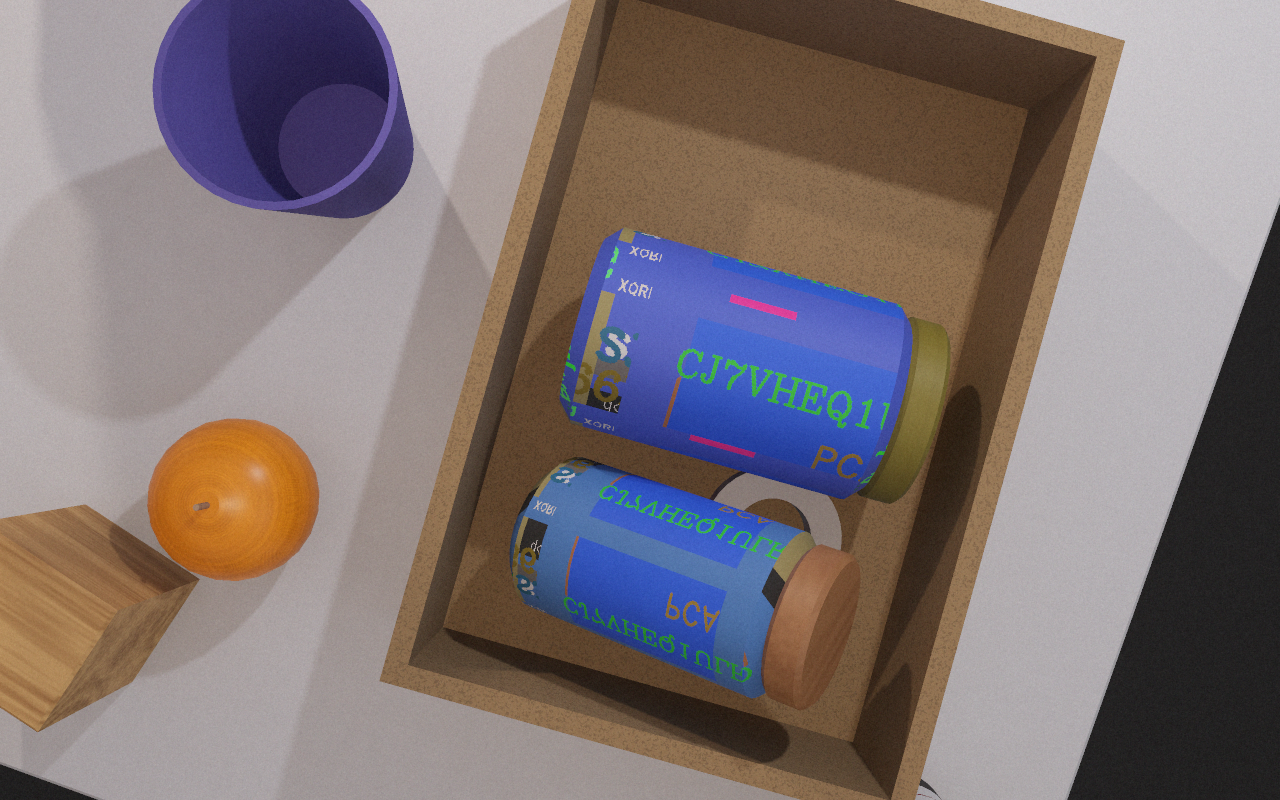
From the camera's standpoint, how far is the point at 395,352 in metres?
0.48

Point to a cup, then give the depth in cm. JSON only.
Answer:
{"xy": [285, 105], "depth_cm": 47.5}

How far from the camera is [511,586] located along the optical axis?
0.48 meters

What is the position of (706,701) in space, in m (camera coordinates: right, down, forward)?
(0.029, 0.129, 0.478)

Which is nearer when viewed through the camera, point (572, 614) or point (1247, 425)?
point (572, 614)

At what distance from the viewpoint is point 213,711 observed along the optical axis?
18.96 inches

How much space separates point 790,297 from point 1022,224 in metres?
0.11

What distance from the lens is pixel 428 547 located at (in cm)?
40.7

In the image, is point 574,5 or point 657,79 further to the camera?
point 657,79

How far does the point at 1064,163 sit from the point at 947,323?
0.297ft

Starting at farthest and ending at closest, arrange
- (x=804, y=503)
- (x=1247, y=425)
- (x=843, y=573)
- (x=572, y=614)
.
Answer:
(x=1247, y=425) → (x=804, y=503) → (x=572, y=614) → (x=843, y=573)

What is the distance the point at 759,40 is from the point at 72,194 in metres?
0.30

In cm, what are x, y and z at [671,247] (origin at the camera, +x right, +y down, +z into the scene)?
(1.2, -5.8, 42.1)

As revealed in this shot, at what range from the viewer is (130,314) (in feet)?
1.59

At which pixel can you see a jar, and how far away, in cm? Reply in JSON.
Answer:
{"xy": [686, 580], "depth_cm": 39.2}

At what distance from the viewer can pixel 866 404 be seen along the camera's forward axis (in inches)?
15.77

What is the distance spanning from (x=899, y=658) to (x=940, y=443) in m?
0.09

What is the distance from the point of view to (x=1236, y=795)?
1.16 metres

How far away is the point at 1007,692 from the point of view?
48.2 centimetres
